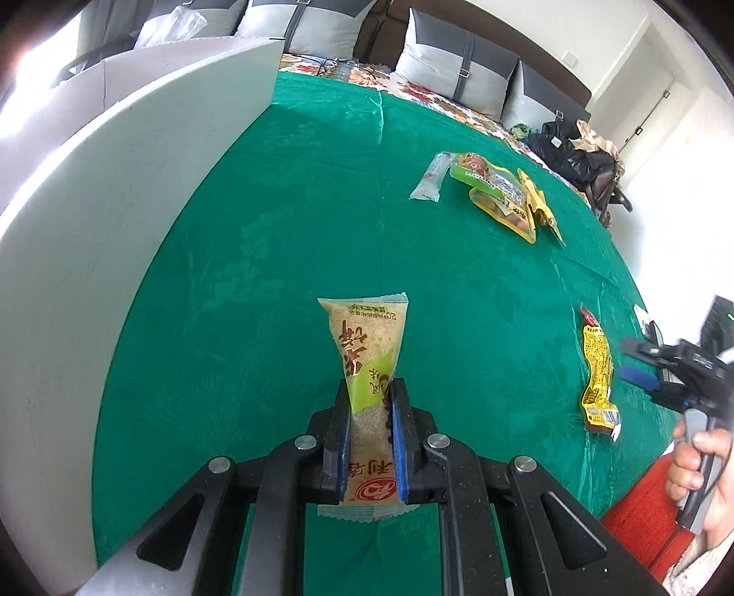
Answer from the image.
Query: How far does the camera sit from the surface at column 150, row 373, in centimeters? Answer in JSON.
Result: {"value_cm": 10.8}
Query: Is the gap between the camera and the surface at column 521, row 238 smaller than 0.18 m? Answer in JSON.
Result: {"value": false}
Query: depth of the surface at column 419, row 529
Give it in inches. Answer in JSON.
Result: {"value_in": 4.4}
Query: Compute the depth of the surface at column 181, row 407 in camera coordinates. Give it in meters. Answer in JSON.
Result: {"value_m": 0.107}
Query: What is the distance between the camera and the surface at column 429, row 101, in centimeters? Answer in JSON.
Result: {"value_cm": 78.3}
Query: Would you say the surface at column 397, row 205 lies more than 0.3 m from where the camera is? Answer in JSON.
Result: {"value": false}
